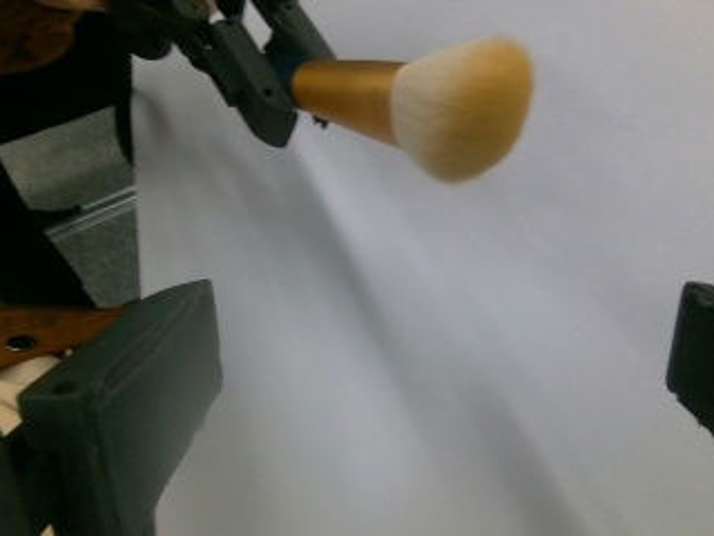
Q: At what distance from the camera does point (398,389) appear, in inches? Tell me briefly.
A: Somewhere near 7.3 inches.
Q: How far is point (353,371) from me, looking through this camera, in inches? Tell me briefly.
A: Around 7.6 inches.
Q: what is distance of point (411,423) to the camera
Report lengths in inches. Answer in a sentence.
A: It's roughly 6.9 inches from the lens.
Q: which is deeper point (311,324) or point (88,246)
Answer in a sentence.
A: Point (88,246) is farther.
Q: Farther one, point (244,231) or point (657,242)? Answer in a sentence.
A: It would be point (244,231).
